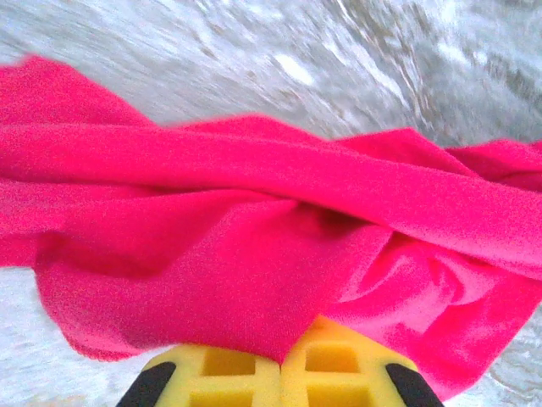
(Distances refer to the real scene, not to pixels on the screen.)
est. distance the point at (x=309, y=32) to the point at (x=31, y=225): 0.226 m
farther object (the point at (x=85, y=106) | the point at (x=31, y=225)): the point at (x=85, y=106)
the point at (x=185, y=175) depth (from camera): 0.157 m
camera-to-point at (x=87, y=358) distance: 0.184 m
